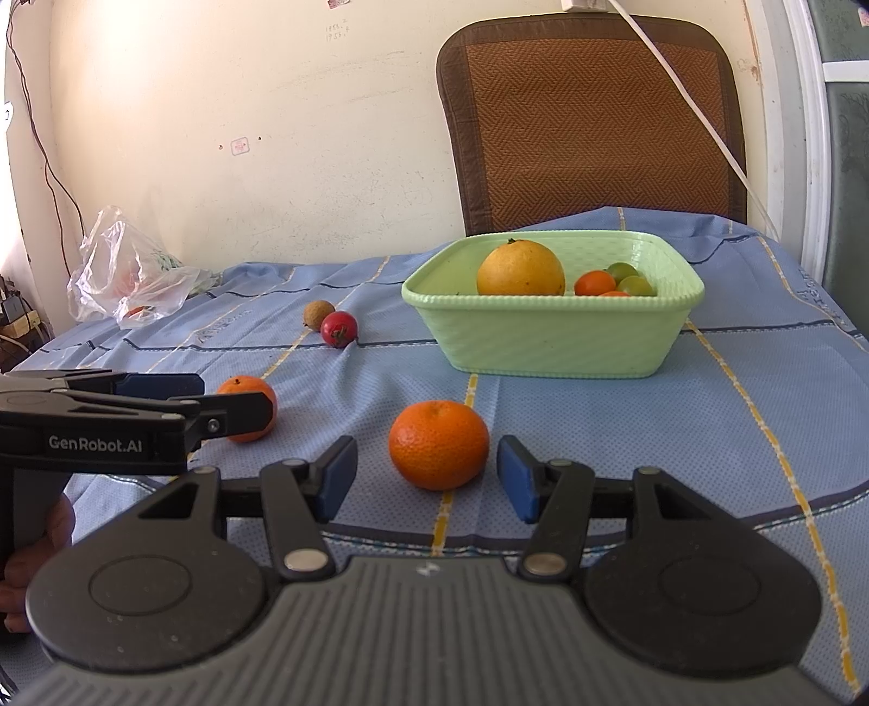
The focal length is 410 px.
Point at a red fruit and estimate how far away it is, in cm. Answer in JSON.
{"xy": [339, 329], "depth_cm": 29.0}
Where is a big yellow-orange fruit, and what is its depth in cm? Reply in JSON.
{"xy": [517, 265], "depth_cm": 25.9}
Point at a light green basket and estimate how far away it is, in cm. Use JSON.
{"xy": [541, 336], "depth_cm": 20.1}
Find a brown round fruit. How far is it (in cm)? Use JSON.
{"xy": [318, 310], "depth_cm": 32.9}
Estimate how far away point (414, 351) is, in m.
0.28
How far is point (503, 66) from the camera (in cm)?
37.4
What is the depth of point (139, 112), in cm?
50.6
